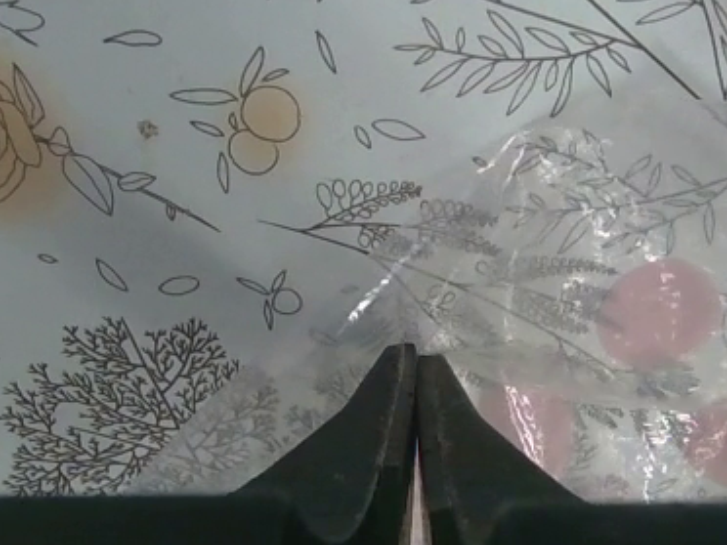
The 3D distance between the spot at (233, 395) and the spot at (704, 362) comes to 101 mm.
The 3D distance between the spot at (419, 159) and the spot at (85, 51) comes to 58 mm.
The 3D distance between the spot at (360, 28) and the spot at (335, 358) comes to 65 mm.
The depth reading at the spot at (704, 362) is 163 mm.
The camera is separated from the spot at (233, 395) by 159 mm.
